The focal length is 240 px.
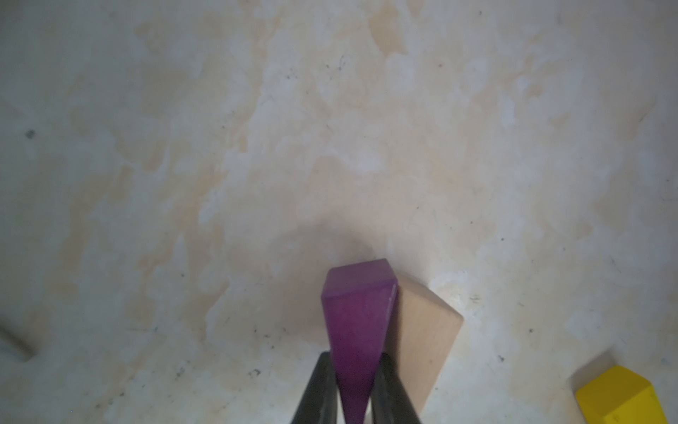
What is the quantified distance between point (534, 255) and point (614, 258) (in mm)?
45

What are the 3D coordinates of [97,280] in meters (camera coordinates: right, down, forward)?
(-0.098, 0.023, 0.094)

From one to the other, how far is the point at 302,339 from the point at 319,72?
0.349ft

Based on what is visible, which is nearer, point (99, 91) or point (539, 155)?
point (99, 91)

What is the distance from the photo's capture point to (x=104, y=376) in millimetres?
98

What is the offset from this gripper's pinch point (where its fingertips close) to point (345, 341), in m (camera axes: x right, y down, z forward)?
(0.001, -0.015, -0.021)

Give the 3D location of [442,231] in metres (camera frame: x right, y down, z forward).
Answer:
(0.045, 0.005, 0.108)

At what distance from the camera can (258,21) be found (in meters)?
0.093

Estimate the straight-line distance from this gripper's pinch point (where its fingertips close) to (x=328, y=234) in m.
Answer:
0.045

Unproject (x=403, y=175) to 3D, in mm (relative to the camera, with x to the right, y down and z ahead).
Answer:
(26, -17, 104)

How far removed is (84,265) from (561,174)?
21.0 cm

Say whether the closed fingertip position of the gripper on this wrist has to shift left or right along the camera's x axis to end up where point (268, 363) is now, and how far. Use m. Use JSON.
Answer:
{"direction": "left", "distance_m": 0.033}

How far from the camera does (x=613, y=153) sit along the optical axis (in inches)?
4.50

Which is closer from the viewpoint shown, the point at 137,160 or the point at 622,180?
the point at 137,160

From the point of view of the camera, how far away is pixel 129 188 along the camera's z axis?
0.093 metres

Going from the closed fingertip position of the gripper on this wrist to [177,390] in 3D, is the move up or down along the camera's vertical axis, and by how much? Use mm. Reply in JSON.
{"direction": "down", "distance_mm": 19}

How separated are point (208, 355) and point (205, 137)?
85mm

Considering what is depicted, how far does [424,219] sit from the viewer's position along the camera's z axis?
0.350 ft

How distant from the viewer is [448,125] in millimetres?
104

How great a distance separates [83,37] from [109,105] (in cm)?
2.3

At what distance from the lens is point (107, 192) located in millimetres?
92

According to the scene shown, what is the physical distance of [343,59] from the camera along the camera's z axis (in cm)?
9.7

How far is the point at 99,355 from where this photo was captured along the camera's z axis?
0.318 feet

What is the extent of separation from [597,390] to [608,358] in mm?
17
